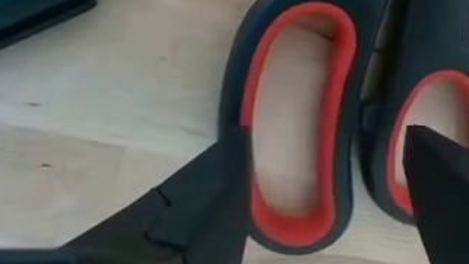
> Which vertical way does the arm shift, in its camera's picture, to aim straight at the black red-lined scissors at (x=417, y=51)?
up
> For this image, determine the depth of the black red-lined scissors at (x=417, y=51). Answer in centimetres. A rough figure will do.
11 centimetres
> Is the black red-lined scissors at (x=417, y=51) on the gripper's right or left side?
right
